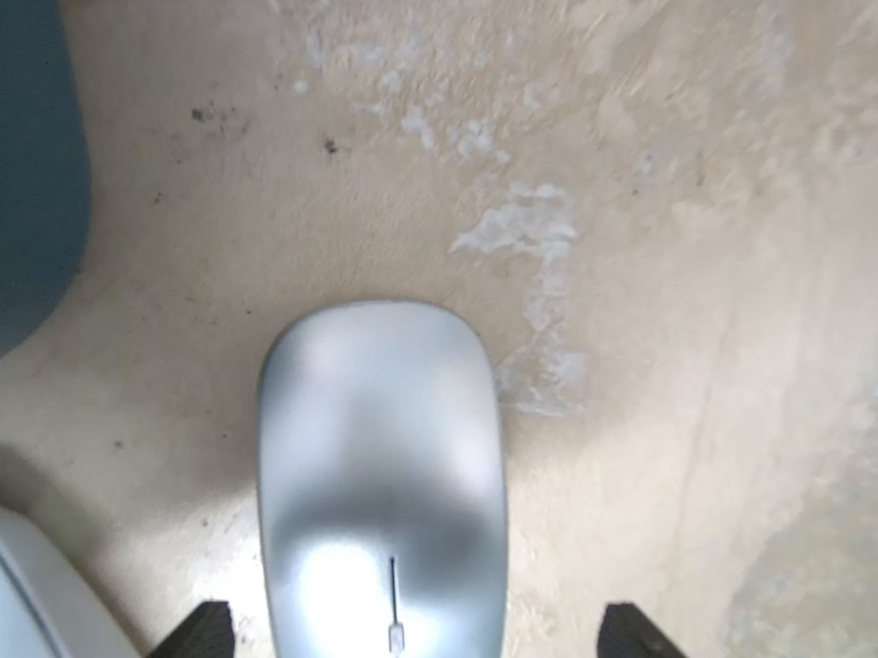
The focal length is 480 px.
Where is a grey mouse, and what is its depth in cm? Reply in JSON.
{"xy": [379, 421], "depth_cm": 10.6}
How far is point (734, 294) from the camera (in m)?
0.129
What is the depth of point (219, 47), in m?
0.097
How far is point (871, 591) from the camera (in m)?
0.160
